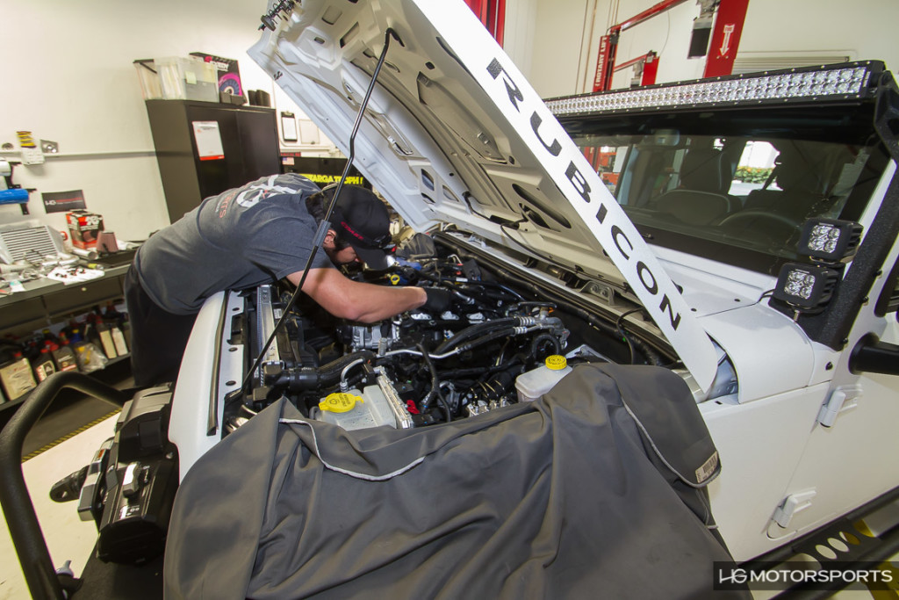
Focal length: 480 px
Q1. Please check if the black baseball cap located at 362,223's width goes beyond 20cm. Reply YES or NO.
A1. NO.

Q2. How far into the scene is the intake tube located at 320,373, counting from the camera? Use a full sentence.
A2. From the lens, the intake tube located at 320,373 is about 99.1cm away.

